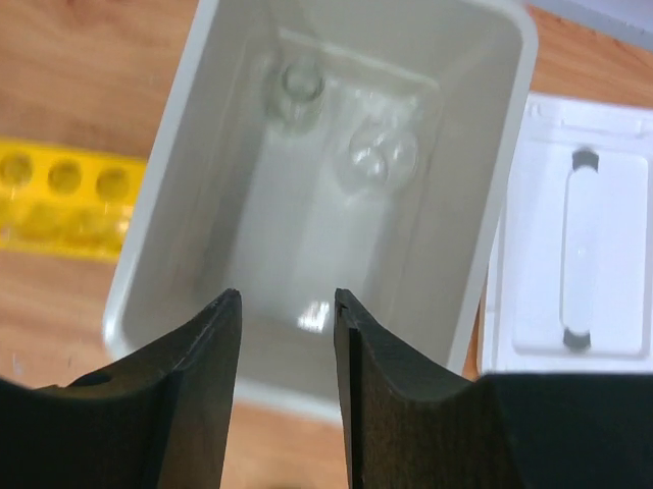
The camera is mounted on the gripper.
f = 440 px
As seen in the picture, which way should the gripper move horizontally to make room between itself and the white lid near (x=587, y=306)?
Left
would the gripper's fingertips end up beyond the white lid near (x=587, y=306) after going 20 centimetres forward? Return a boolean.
True
